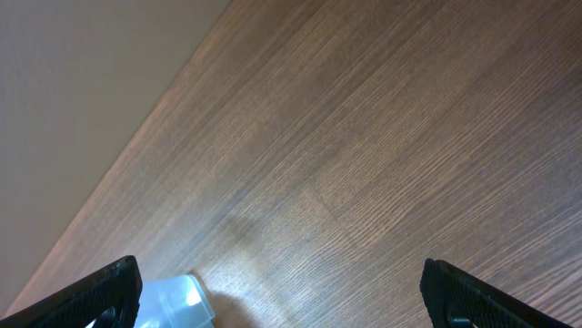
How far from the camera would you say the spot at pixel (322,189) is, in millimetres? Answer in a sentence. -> Along the camera's viewing axis, the spot at pixel (322,189) is 350 mm out.
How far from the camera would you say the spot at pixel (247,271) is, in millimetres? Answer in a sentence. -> Along the camera's viewing axis, the spot at pixel (247,271) is 379 mm out.
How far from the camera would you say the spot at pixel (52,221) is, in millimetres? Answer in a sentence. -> Along the camera's viewing axis, the spot at pixel (52,221) is 534 mm out.
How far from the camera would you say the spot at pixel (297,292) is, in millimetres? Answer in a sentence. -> Along the camera's viewing axis, the spot at pixel (297,292) is 347 mm out.
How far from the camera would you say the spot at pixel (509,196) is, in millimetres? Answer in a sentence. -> Along the camera's viewing axis, the spot at pixel (509,196) is 271 mm out.
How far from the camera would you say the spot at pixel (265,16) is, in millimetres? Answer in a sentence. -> Along the camera's viewing axis, the spot at pixel (265,16) is 419 mm out.
